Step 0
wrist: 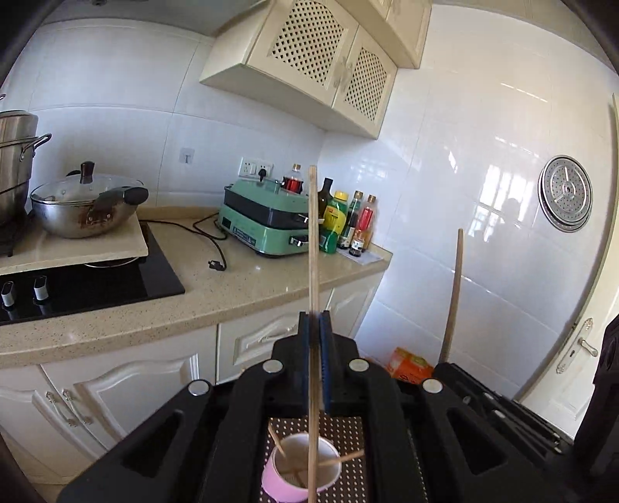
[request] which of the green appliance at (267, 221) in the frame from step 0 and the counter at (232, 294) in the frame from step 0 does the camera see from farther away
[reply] The green appliance
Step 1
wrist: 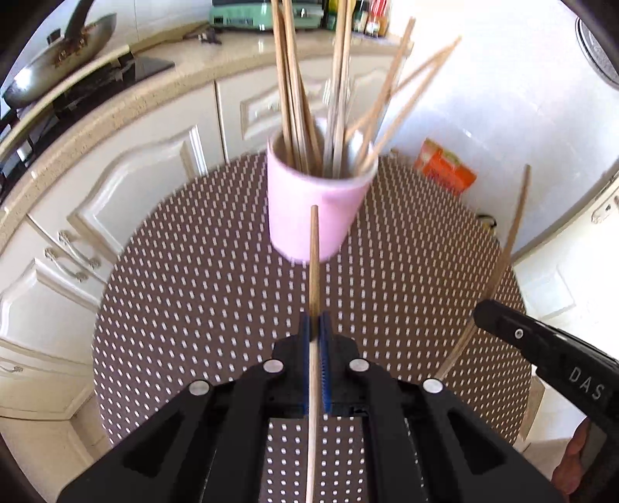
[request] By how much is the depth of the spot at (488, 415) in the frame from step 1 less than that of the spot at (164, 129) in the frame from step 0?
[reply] 0.439 m
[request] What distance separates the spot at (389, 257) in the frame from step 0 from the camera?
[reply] 1.090 m
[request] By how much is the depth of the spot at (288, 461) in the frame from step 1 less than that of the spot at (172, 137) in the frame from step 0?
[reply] 0.506 m
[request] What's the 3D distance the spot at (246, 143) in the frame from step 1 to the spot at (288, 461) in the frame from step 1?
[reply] 0.623 m
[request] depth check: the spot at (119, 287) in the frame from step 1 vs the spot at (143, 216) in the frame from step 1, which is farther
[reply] The spot at (143, 216) in the frame from step 1
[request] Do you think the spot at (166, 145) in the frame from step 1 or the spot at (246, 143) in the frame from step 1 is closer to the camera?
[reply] The spot at (166, 145) in the frame from step 1
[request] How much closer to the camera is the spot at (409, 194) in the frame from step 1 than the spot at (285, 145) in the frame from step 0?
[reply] 0.734 m
